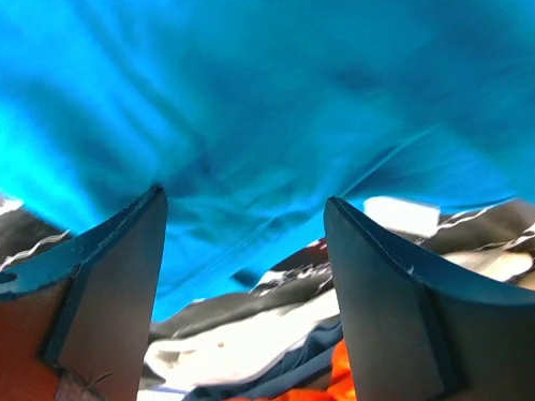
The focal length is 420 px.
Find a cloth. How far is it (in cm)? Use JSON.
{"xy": [236, 352], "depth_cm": 27.8}
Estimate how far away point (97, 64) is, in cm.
10.8
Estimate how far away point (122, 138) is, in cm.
12.9
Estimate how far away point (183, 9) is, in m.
0.098
